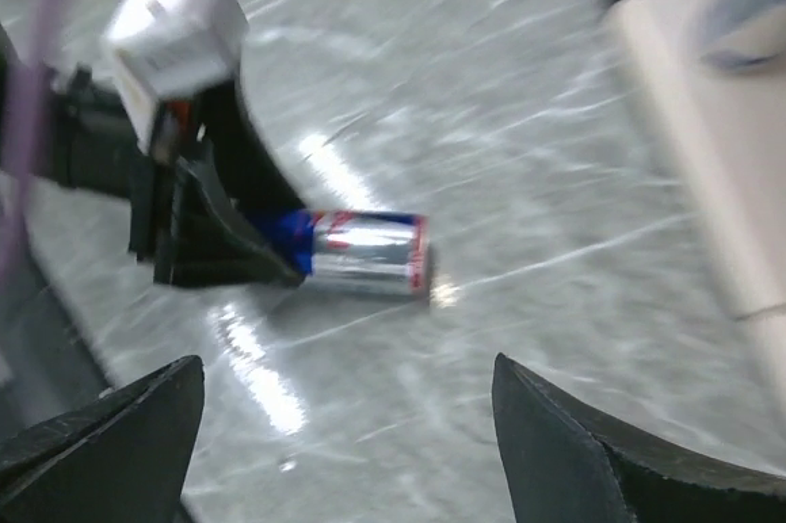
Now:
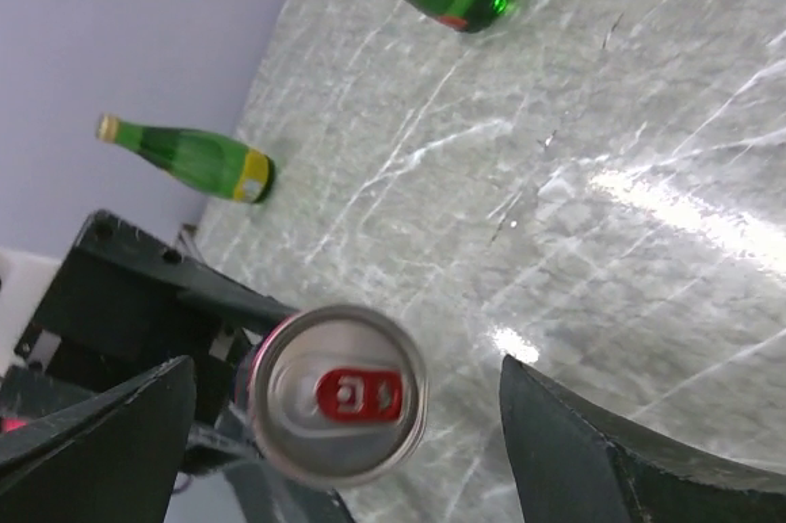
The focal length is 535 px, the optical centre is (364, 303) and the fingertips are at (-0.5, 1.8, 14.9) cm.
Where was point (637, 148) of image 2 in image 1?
[466, 119]
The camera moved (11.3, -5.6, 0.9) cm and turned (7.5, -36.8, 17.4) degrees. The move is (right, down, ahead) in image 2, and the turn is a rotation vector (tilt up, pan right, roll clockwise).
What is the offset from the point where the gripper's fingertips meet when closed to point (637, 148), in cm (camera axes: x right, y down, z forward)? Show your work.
In image 1: (466, 119)
Lens distortion: small
Without the rotation = (466, 119) rotated by (-7.5, 36.8, -17.4) degrees = (836, 49)
Disparity in x = 836 - 637 = 199 px
Pixels from centre = 836 - 364 = 472 px
Depth = (focal length × move right - pixels from centre × move ahead) / disparity = (535 × 11.3 - 472 × 0.9) / 199 = (6045.5 - 424.8) / 199 = 5620.7 / 199 = 28.2 cm
Right of the camera ≈ 14.6 cm
Down from the camera ≈ -8.3 cm
From the fingertips = (right, down, depth) - fingertips = (14.6, -8.3, 28.2) - (-0.5, 1.8, 14.9) = (15.1, -10.1, 13.3) cm
Between the fingers? no
